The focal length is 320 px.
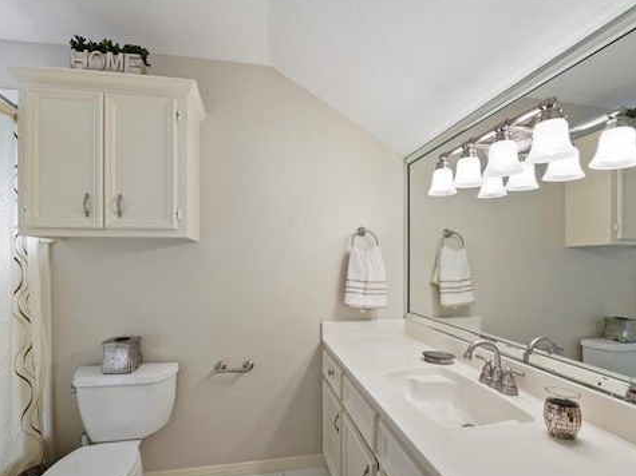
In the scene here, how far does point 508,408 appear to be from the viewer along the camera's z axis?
3.26 feet

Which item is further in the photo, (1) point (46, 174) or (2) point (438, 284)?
(2) point (438, 284)

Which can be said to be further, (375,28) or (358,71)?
(358,71)

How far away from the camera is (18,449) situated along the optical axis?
1.39 meters

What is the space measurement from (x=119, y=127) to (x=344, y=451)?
1.76 meters

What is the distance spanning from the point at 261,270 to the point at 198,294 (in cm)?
37

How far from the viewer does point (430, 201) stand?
183cm

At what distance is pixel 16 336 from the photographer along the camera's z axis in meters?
1.42

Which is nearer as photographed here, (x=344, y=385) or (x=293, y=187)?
(x=344, y=385)

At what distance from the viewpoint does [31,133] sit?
139 cm

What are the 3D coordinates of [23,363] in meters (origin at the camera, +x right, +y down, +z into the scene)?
(-1.38, 0.59, 1.45)

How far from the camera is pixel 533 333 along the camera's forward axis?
3.92ft

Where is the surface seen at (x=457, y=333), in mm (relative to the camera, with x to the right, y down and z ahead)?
(692, 481, 1557)

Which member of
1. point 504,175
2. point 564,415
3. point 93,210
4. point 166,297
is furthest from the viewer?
point 166,297

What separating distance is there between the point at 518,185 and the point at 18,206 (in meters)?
2.09

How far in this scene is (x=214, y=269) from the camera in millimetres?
1788

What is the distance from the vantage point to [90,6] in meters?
1.51

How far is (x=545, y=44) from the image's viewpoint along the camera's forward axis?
1.07 meters

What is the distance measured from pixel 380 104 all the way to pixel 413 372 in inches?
52.4

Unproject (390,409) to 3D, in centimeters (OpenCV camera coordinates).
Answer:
(22, 53, 95)

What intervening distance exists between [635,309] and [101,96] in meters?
2.10

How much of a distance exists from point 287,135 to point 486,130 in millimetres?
1039

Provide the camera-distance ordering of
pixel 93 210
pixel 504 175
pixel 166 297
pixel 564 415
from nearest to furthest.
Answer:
pixel 564 415 → pixel 504 175 → pixel 93 210 → pixel 166 297
